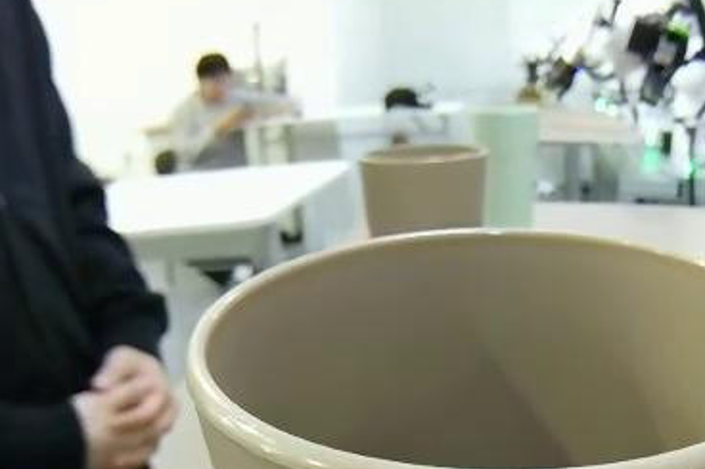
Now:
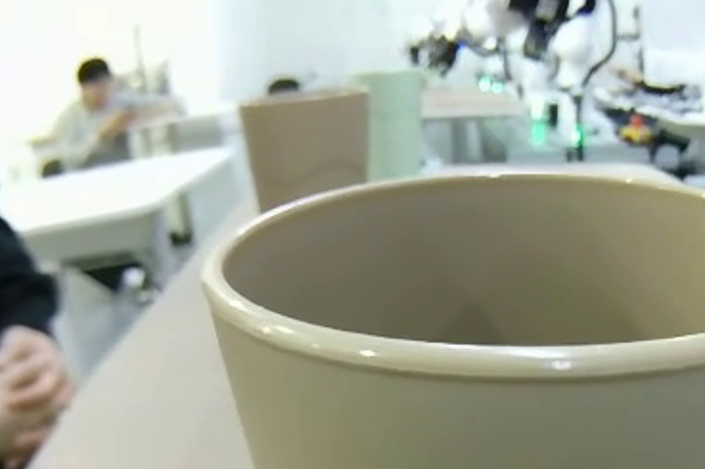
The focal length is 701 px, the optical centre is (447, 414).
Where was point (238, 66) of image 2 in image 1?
[356, 71]
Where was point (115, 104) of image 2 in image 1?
[232, 100]
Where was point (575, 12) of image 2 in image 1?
[693, 56]
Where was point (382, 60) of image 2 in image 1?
[499, 76]
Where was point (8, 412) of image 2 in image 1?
[109, 433]
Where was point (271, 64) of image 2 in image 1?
[389, 72]
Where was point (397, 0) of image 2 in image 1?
[515, 15]
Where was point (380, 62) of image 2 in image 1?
[496, 75]
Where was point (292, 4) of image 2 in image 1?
[410, 12]
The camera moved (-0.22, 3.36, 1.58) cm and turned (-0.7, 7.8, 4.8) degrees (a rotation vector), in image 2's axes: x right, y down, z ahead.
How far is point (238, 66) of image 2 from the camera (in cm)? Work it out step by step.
Same point in image 1: (356, 71)
Lens distortion: too large to triangulate
Depth by eye ~ 348.3 cm
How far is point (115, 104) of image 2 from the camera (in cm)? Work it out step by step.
Same point in image 1: (232, 100)
Lens distortion: too large to triangulate
Depth by eye ~ 283.8 cm
